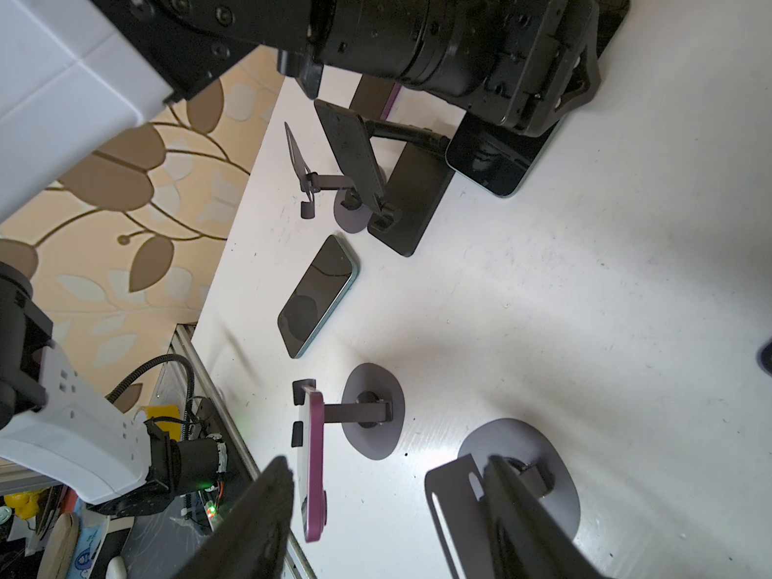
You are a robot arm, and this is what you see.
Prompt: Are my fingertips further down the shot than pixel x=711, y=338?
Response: yes

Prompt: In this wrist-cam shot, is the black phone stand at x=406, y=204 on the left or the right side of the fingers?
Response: right

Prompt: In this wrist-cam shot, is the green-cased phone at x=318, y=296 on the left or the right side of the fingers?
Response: left

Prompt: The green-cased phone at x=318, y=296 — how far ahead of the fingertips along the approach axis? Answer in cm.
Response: 29 centimeters

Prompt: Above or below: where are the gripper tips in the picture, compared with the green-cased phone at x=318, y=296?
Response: below

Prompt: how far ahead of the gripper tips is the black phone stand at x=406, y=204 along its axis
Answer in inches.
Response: 11 inches

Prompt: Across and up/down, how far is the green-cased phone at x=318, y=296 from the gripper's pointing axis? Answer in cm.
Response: 8 centimeters left; 10 centimeters down

